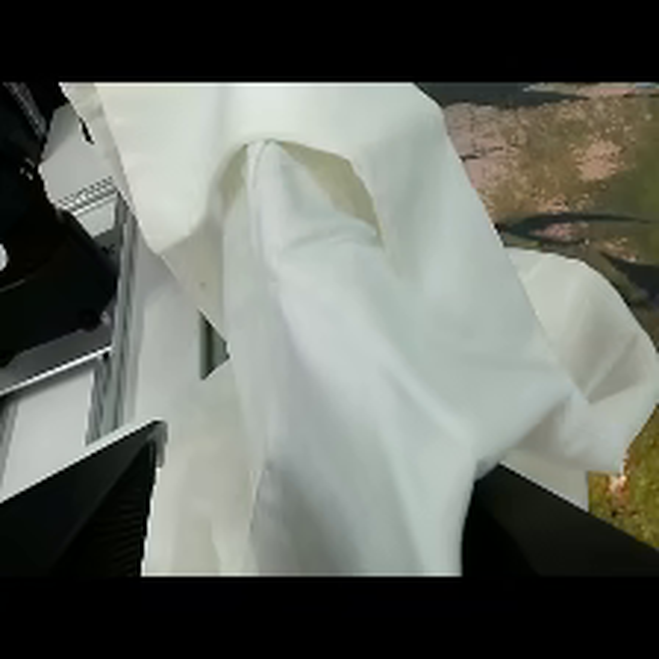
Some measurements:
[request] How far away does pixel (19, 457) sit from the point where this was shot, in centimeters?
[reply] 60.3 cm.
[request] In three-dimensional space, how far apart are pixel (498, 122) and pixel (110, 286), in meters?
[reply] 0.394 m.
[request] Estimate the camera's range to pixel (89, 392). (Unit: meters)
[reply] 0.614 m.
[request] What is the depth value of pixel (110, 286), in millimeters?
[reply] 671 mm.
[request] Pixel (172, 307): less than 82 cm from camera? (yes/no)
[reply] Yes.
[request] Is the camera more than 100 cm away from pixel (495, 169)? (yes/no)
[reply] No.
